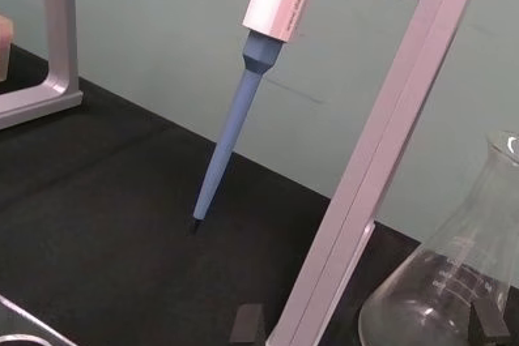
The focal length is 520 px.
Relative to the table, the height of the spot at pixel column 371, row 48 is 7.0 centimeters.
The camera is 23.5 centimeters above the table.
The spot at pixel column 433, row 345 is 4.4 centimeters above the table.
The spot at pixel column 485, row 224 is 11.2 centimeters above the table.
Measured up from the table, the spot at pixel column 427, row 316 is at 5.6 centimeters.
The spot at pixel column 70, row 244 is 0.0 centimeters above the table.
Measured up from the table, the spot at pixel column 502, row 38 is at 14.4 centimeters.
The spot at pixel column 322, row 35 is 6.0 centimeters above the table.
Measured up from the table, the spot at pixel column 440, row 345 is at 4.6 centimeters.
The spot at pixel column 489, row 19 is 15.9 centimeters above the table.
